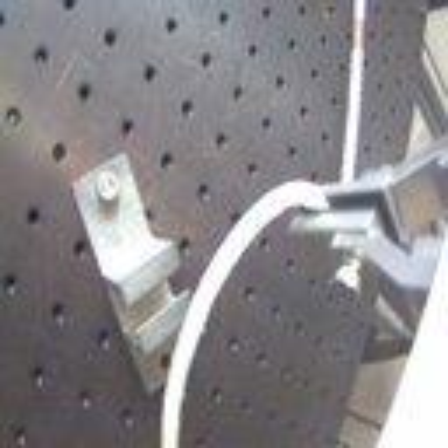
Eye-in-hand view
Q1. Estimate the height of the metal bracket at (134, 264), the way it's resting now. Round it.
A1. It stands 3 centimeters high.

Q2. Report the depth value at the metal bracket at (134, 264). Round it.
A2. Roughly 15 centimeters.

